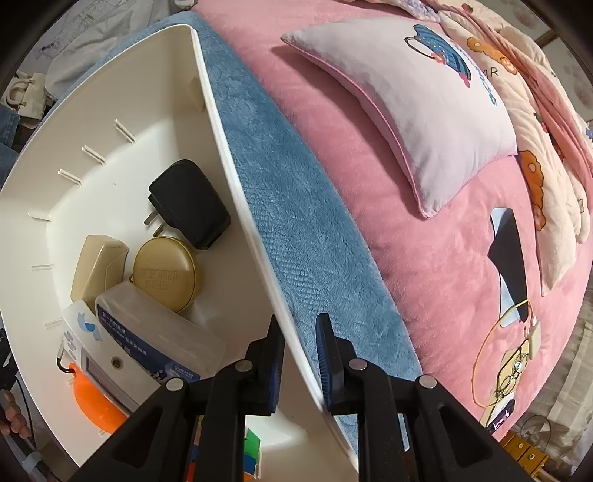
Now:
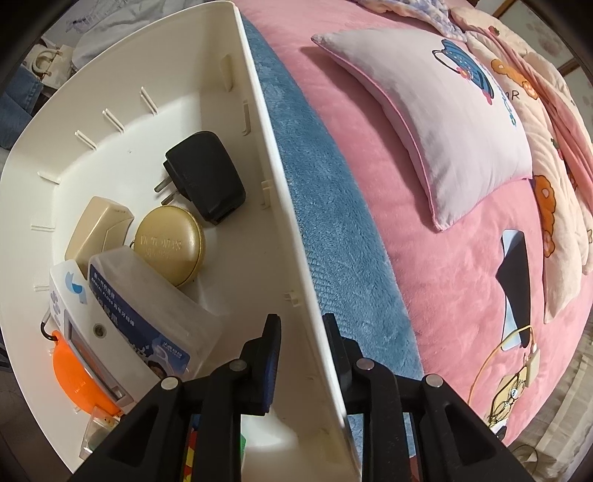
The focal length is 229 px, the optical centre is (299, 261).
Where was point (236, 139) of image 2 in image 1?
[214, 163]
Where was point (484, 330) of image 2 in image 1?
[481, 308]
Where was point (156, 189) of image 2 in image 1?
[146, 222]
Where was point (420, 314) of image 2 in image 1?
[415, 300]
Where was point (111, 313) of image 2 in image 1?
[123, 345]
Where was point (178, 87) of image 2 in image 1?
[151, 114]
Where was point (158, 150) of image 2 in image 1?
[141, 179]
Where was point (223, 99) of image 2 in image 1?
[197, 121]
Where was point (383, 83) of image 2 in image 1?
[356, 76]
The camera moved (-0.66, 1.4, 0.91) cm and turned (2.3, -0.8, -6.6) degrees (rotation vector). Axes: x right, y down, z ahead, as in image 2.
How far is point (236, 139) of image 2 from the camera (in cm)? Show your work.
In image 1: (214, 163)
Lens distortion: too large to triangulate
Depth ≈ 14.2 cm
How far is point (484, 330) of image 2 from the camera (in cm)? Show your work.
In image 1: (481, 308)
Lens distortion: too large to triangulate
Depth ≈ 31.0 cm
